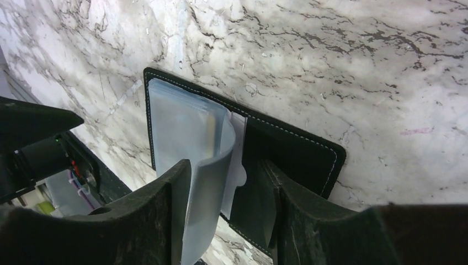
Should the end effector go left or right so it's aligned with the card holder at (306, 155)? Right.
